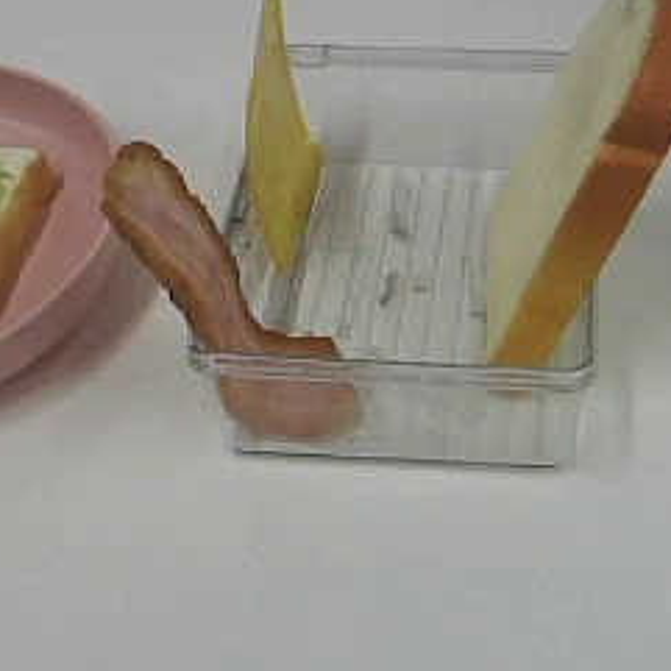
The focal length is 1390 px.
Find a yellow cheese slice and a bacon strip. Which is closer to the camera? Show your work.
Yellow cheese slice: at (285, 157), depth ≈ 53.9 cm
Bacon strip: at (154, 212), depth ≈ 43.5 cm
Compare the depths: 43.5 < 53.9
Closer to the camera: bacon strip
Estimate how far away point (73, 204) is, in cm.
56.2
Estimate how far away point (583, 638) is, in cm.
43.3
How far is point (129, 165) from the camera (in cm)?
43.2
